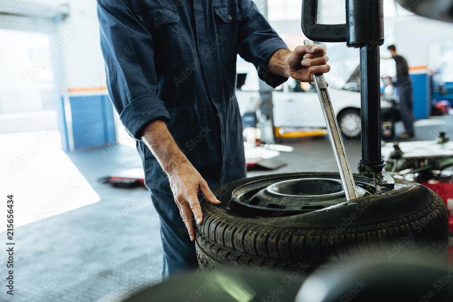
Query: What's the straight distance from the wheel rim at (291, 195) over to the tire at (324, 230)?
Result: About 0.32 m, straight-line.
Query: How far do you reckon the spot at pixel (110, 31) is from the spot at pixel (142, 130)?
Result: Somewhere around 0.37 m.
Query: So which is further, the tire at (324, 230) or the wheel rim at (291, 195)?
Result: The wheel rim is the more distant one.
Query: Check whether the spot at pixel (110, 31) lies at a greater depth than the spot at pixel (319, 256). Write 1 for yes and 0 for no.
Result: 1
Query: Distance of the spot at pixel (142, 130) from the lens?
Result: The depth is 1.58 m.
Query: In this picture, how far from the camera is the spot at pixel (224, 105)?
Result: Approximately 1.96 m.
